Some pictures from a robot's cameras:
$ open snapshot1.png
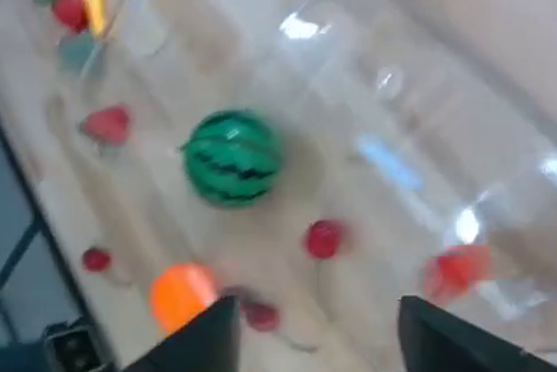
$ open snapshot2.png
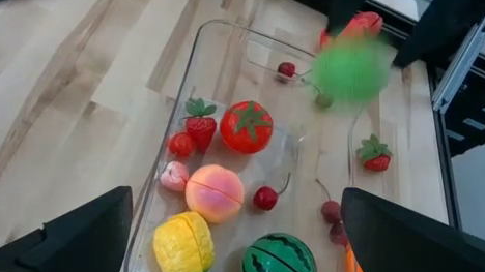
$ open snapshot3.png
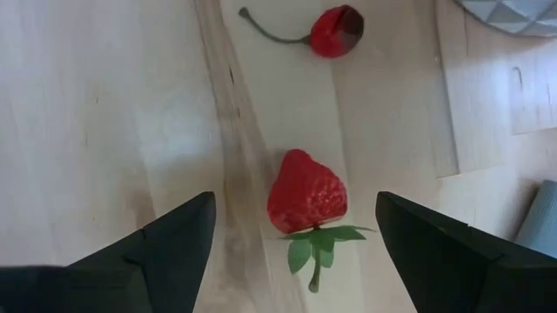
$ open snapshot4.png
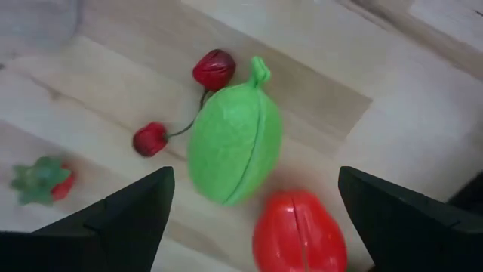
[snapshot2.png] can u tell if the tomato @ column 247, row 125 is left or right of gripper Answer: right
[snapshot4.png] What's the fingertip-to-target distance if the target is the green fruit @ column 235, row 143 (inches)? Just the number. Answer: 0.8
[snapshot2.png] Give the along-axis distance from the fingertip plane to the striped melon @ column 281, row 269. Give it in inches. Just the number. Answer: 4.6
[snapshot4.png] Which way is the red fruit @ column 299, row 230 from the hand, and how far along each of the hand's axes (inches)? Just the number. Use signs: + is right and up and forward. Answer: (0.9, -1.8, 0.7)
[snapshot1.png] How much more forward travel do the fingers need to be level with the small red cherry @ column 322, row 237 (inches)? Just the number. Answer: 6.6
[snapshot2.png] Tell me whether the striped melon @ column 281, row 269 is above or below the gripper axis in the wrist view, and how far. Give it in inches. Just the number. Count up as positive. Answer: -5.0
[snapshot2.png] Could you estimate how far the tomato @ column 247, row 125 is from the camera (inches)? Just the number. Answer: 13.0
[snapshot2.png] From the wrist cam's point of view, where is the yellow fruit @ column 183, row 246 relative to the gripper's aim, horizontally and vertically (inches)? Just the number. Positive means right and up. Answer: (-1.1, -4.3)
